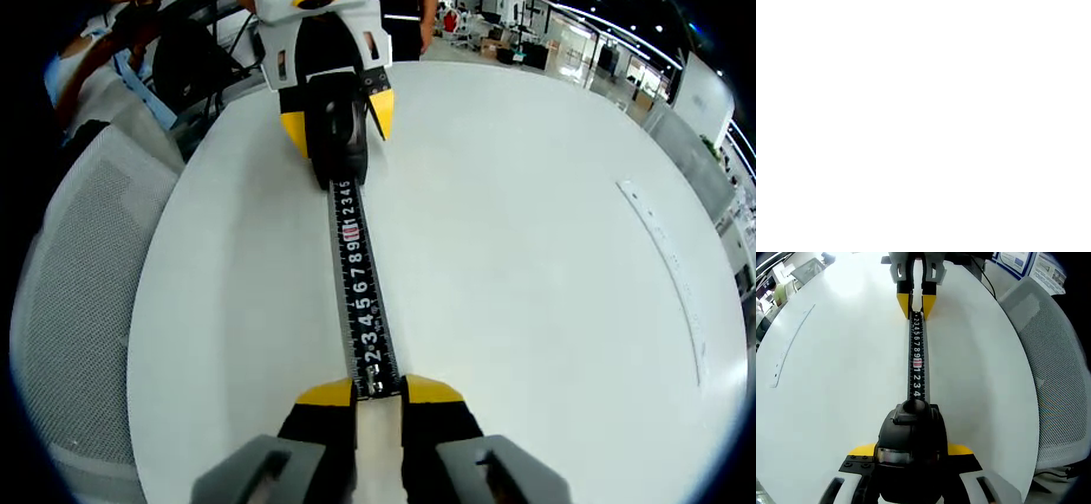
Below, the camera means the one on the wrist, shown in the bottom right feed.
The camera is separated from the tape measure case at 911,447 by 0.07 m.
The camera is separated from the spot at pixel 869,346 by 0.18 m.
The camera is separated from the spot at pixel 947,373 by 0.17 m.
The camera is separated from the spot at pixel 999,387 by 0.16 m.
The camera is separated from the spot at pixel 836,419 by 0.14 m.
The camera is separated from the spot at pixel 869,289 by 0.26 m.
